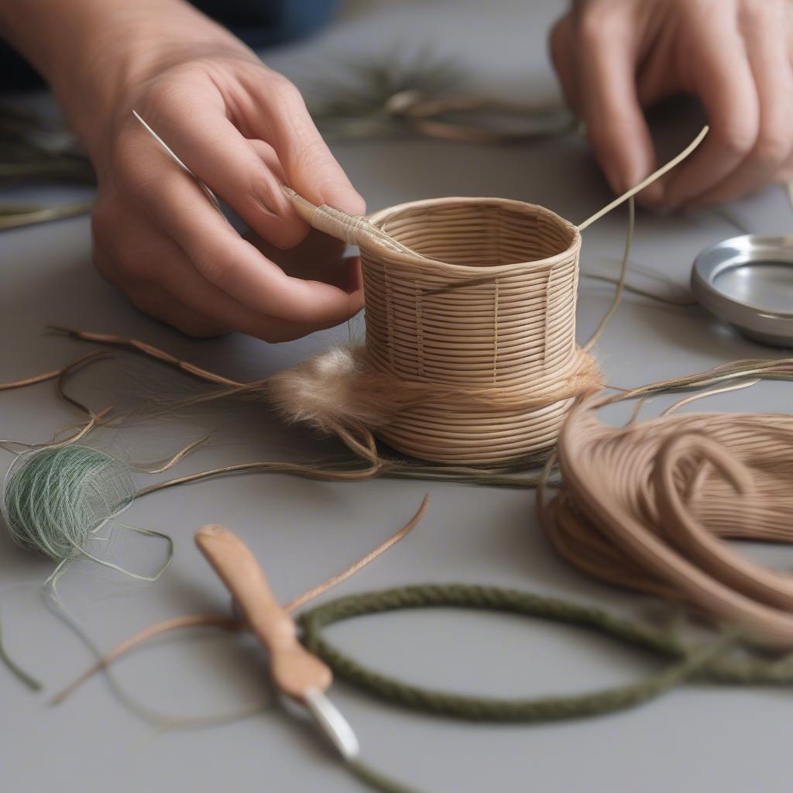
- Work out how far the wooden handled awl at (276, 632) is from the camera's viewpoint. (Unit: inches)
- approximately 18.8 in
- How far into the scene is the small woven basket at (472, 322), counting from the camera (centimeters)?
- approximately 53.7 cm
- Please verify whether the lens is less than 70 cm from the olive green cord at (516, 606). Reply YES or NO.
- YES
